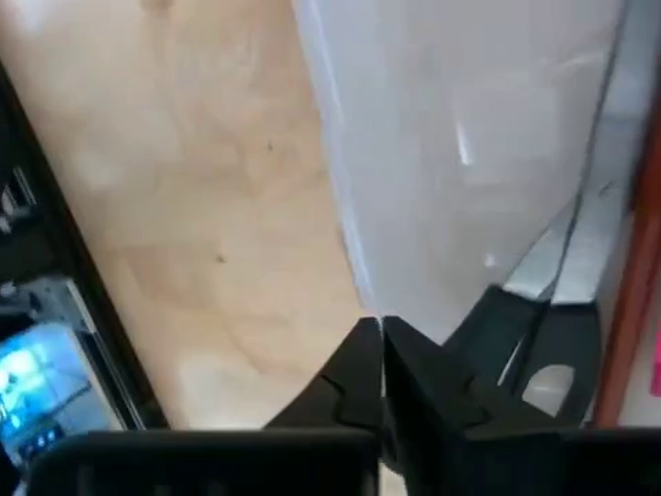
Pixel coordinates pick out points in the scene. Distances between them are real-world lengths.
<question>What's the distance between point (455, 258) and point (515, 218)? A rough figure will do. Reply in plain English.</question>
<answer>Best guess: 1 in.</answer>
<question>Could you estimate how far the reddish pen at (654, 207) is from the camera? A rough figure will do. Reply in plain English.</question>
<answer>Roughly 4 in from the viewpoint.</answer>
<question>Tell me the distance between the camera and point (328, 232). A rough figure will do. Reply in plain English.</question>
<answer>Roughly 7 in.</answer>
